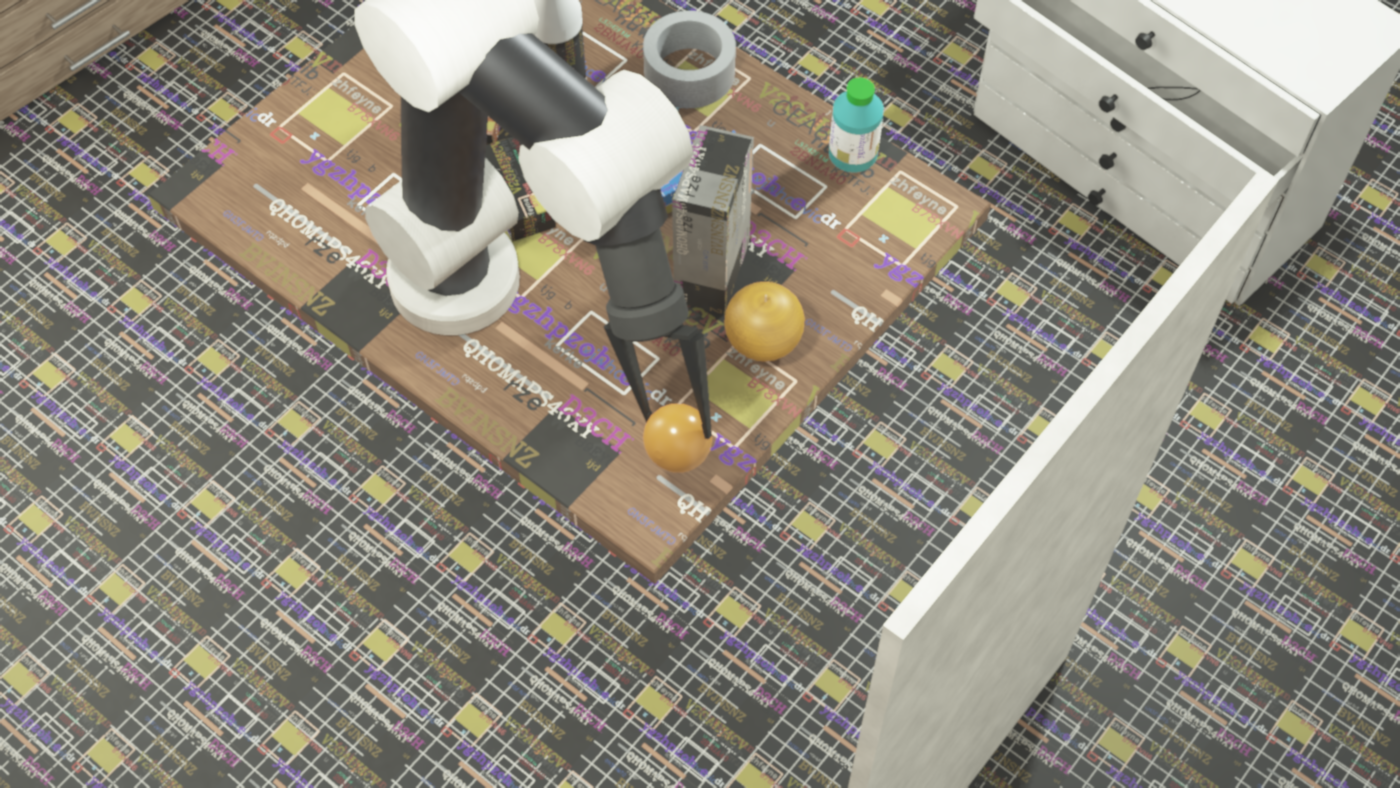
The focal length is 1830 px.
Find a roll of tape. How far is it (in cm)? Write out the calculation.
Position in the image: (690, 37)
Endpoints: (644, 59), (734, 59)
Apparent span = 734 - 644 = 90 px
True span ≈ 10.3 cm
Depth = focal length · true span / apparent span = 1830 · 10.3 / 90 = 209.4 cm
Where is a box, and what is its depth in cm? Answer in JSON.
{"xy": [712, 217], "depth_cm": 183.1}
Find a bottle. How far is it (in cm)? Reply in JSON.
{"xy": [856, 127], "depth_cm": 200.7}
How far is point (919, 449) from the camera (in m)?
2.92
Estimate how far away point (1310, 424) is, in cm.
294.1
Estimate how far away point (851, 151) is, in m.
2.04
